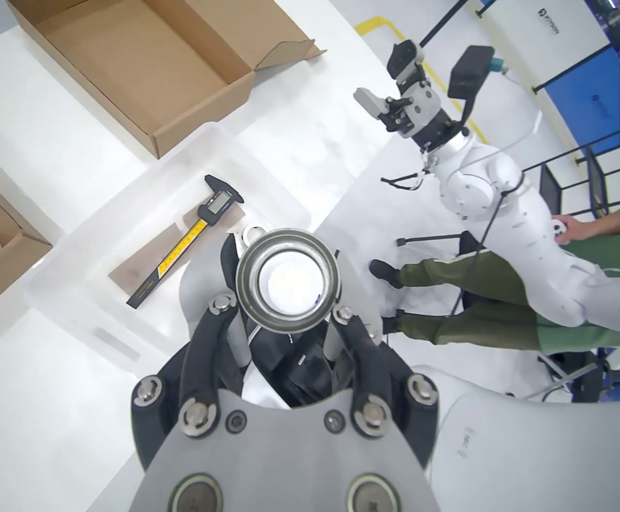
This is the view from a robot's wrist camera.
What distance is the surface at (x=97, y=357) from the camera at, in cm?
The camera is 29.7 centimetres from the surface at (x=97, y=357).

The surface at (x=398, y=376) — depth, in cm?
Depth: 7.9 centimetres.

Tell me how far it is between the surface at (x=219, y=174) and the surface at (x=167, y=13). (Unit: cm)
Estimated: 31.1 centimetres.

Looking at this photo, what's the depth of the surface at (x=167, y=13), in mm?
About 375 millimetres from the camera.

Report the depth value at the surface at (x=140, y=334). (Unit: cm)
I'd say 32.1 centimetres.

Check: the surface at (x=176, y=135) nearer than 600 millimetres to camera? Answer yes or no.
Yes

